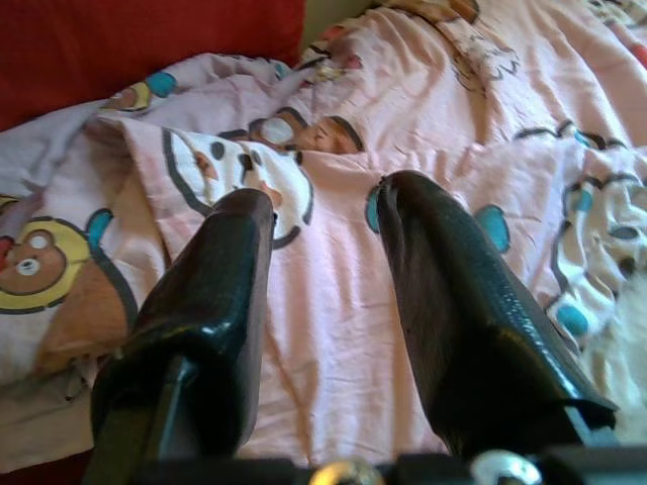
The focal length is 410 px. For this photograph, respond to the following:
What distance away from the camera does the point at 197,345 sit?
0.215ft

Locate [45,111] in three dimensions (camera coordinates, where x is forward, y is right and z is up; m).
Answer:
(0.438, -0.300, 0.140)

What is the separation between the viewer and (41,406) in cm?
33.4

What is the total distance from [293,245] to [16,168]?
0.918 feet

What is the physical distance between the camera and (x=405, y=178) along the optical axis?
0.09 metres

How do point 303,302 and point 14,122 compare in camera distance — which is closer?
point 303,302

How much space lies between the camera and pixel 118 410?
0.07m

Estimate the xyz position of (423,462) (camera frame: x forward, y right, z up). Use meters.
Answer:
(0.054, 0.014, -0.030)

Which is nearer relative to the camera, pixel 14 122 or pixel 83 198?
pixel 83 198

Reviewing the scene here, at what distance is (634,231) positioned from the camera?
1.235 ft

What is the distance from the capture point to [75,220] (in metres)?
0.32

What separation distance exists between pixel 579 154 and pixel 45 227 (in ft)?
1.66

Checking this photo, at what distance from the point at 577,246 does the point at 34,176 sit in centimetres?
52.5

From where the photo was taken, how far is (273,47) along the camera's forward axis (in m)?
0.66

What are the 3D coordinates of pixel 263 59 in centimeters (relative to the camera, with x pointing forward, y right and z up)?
(65.6, -9.4, 29.6)

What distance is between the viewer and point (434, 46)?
0.61 metres

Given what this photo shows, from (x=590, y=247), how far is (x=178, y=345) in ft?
1.39

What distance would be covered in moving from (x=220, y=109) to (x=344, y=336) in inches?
12.62

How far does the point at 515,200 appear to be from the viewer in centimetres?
38.4

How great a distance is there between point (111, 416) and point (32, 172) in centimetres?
41.8

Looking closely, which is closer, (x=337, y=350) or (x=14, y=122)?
(x=337, y=350)

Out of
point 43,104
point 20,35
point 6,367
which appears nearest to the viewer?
point 6,367

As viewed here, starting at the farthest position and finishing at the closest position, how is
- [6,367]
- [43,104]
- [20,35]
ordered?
[43,104], [20,35], [6,367]
